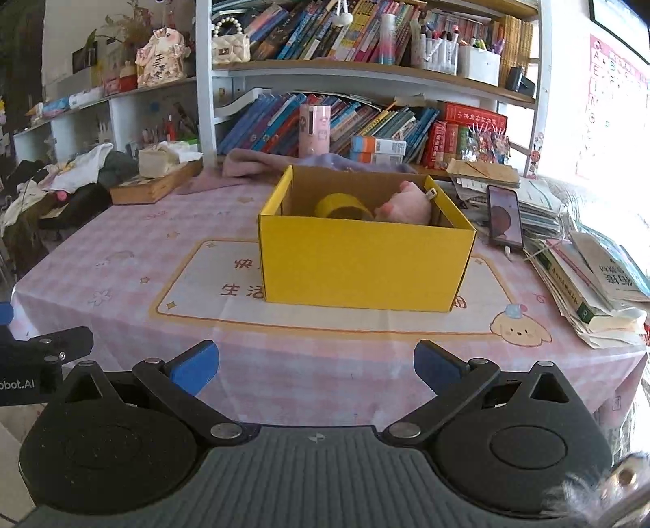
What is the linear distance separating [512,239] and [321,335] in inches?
17.16

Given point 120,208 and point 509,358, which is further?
point 120,208

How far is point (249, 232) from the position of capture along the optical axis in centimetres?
53.6

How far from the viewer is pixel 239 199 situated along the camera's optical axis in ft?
2.196

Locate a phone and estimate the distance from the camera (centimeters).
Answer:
[505,218], 53.0 centimeters

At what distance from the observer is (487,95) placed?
2.170 feet

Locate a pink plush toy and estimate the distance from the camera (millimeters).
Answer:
(407,205), 426 millimeters

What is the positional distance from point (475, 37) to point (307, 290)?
2.879 feet

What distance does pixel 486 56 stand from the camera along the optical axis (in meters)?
0.547

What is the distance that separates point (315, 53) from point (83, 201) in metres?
0.783

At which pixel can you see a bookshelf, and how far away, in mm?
(366,118), 779 mm

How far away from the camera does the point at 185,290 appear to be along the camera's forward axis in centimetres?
39.3

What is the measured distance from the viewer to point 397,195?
0.445 m

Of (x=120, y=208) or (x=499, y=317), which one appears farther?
(x=120, y=208)

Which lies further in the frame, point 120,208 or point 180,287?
point 120,208

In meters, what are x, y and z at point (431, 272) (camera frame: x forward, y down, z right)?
(0.337, 0.001, 0.137)

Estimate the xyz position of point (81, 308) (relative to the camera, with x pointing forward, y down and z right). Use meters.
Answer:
(0.346, 0.055, -0.338)

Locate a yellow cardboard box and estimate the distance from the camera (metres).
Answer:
(366, 264), 0.341 metres

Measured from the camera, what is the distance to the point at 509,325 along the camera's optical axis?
346mm

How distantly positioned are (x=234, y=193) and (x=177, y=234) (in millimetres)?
218

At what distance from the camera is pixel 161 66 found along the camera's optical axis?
0.645 m

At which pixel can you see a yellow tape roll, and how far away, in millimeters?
(342, 207), 442 millimeters
